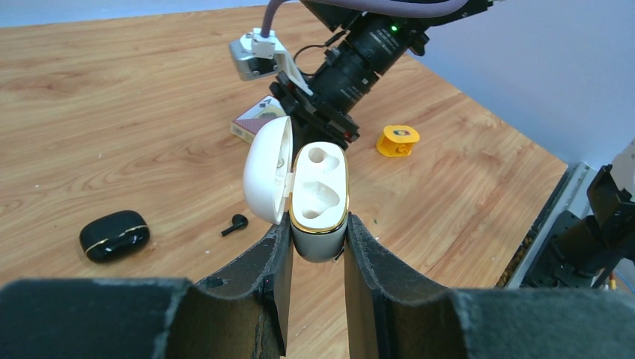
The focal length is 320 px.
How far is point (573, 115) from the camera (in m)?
0.634
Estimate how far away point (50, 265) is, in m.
0.280
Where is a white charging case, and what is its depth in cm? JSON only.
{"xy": [314, 185], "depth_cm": 13.0}
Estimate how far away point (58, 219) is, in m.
0.306
